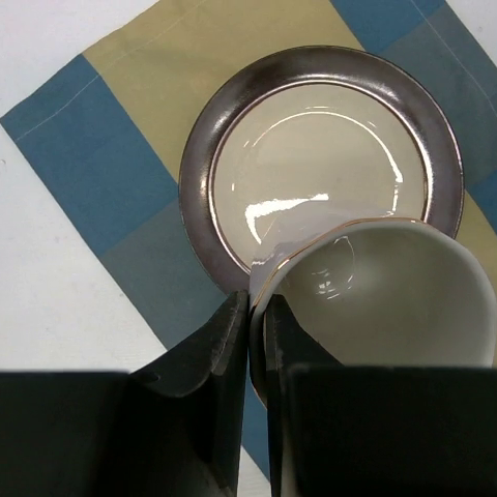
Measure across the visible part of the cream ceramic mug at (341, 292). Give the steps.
True size ≈ 7.6 cm
Edges: (251, 307), (483, 270)
Apparent size = sqrt((483 - 251)^2 + (307 - 270)^2) = 235 px
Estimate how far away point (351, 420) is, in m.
0.03
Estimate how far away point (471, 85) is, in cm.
33.6
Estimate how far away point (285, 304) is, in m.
0.13
